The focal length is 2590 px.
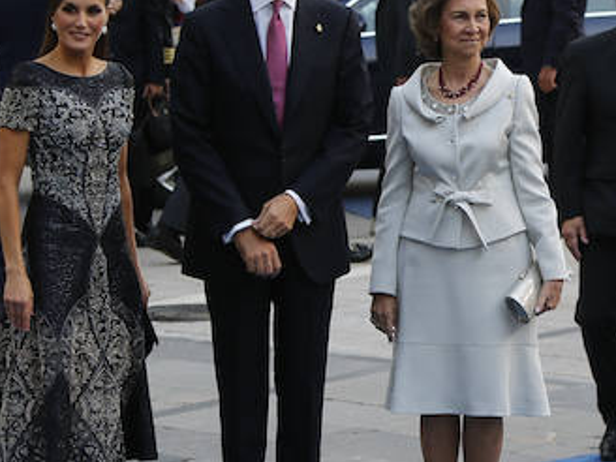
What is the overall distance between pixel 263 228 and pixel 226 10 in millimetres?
653

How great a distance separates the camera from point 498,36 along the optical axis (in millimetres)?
15773

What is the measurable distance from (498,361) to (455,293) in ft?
0.75

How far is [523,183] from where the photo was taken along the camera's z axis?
7.46 meters

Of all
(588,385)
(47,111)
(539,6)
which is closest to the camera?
(47,111)

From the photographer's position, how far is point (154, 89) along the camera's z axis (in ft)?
43.2

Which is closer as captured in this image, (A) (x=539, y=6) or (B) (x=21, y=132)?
(B) (x=21, y=132)

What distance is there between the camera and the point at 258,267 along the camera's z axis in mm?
7157

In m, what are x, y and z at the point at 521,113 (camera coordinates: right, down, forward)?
(0.62, -0.34, 7.48)

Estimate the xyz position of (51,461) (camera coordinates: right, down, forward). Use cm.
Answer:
(-70, 63, 718)

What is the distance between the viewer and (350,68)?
7.39 meters

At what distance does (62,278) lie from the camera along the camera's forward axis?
23.6 ft

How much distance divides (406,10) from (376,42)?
3.53 feet

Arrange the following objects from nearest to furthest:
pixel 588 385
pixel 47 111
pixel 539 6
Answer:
pixel 47 111 → pixel 588 385 → pixel 539 6

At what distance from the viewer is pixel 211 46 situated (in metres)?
7.34

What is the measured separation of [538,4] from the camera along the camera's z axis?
13.2 meters

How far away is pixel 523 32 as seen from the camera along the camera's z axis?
13253 millimetres

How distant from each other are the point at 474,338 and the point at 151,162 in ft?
18.3

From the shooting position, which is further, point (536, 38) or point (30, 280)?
point (536, 38)

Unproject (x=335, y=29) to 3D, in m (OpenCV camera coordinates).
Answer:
(0.08, -0.58, 7.41)

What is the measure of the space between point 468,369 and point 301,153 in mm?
785

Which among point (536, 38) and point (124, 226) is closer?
point (124, 226)

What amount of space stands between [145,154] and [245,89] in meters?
5.43
